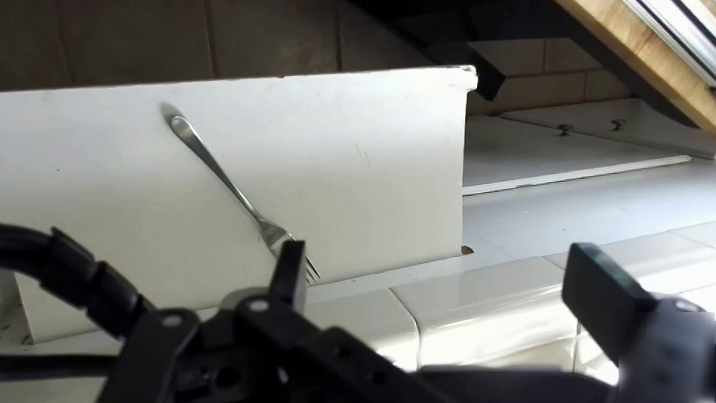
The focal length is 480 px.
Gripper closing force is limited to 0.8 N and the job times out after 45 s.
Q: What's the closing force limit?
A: The closing force limit is 0.8 N.
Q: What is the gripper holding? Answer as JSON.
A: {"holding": null}
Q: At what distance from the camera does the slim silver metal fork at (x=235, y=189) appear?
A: 39.1 cm.
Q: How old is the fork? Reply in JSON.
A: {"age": null, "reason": "can't tell from the photo"}
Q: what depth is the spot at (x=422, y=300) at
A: 40.5 cm.
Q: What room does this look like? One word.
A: Kitchen
